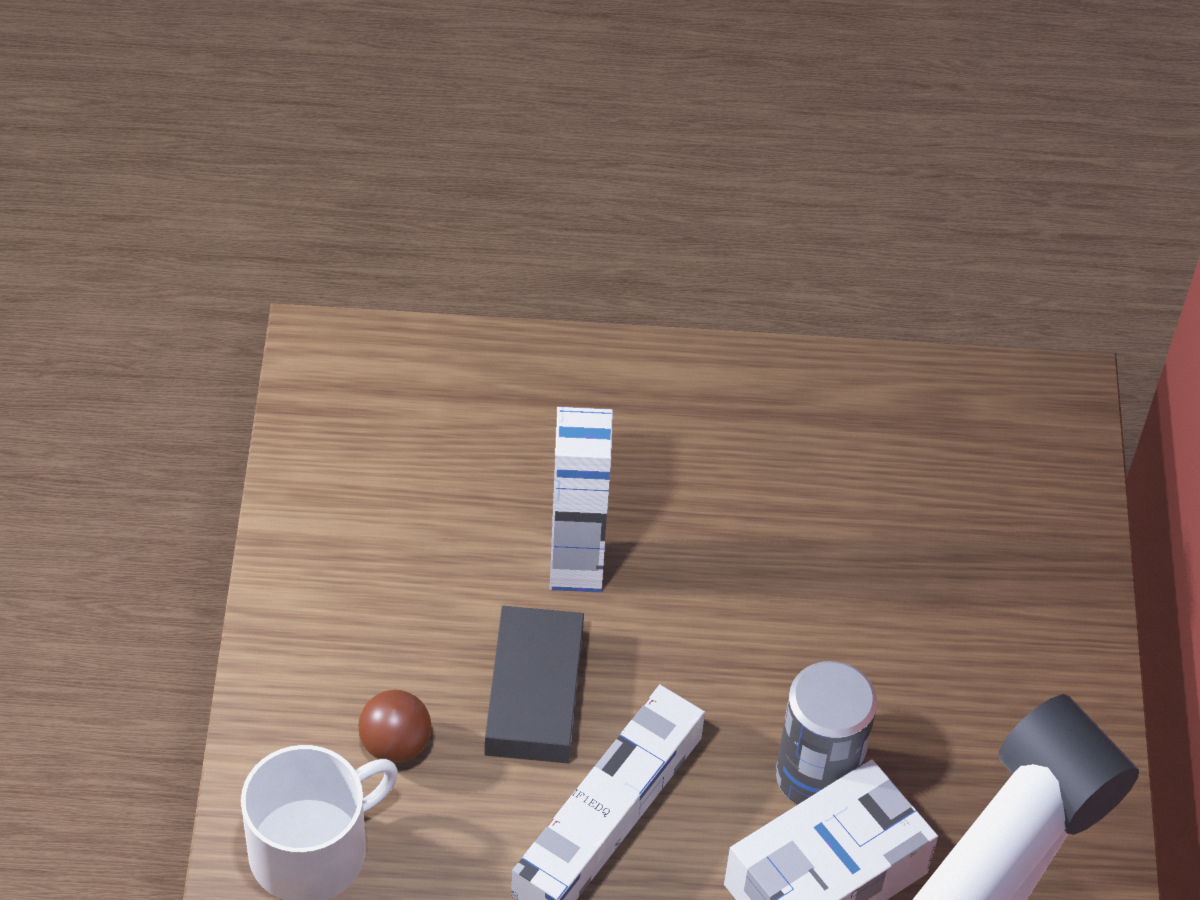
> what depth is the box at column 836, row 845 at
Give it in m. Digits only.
2.08
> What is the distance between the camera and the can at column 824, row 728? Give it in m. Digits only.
2.07
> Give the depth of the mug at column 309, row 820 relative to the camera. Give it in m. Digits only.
2.14
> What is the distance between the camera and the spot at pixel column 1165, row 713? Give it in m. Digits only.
2.38
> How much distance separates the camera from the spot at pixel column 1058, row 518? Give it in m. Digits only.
2.34
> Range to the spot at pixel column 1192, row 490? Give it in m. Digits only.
2.33
